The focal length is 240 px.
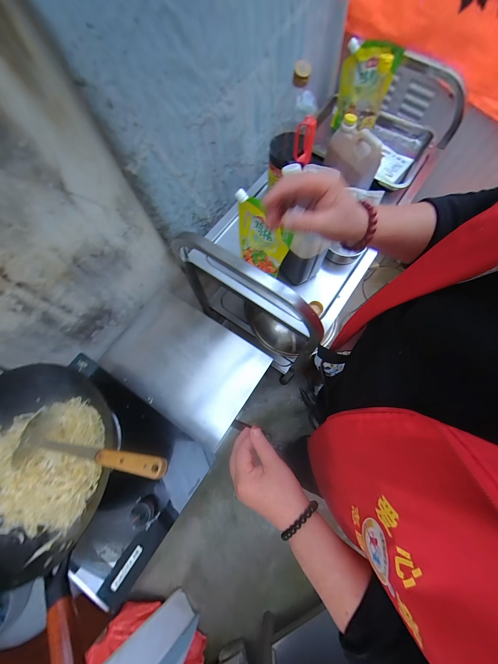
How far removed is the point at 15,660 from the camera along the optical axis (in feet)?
2.107

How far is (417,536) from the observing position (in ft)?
0.496

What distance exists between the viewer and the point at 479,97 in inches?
29.41

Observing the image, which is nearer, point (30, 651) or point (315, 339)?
point (315, 339)

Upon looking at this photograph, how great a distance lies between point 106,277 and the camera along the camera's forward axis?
0.657 m

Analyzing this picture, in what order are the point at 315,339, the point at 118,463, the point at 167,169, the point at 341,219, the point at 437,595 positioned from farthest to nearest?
the point at 167,169
the point at 315,339
the point at 118,463
the point at 341,219
the point at 437,595

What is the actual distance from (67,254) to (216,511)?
3.829 feet

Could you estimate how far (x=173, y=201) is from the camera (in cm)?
64.7

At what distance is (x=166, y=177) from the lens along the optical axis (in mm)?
604

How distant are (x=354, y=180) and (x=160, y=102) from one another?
0.473m

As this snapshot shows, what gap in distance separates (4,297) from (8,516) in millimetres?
404

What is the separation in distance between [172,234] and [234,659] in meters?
1.516

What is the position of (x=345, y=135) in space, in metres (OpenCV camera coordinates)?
(0.245, -0.490, 0.606)

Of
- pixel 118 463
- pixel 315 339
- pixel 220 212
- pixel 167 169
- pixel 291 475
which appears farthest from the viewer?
pixel 220 212

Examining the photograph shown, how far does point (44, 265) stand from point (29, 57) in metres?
0.318

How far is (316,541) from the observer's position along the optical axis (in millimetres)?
265

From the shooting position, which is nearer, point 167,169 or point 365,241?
point 365,241

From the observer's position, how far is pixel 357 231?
298 millimetres

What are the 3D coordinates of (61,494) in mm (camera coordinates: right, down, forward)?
(-327, 286, 441)

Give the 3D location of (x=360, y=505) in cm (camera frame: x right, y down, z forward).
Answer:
(9.9, 15.2, 20.8)

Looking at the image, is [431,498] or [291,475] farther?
[291,475]

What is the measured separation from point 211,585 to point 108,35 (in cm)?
165.4

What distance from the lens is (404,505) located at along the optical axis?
163 mm
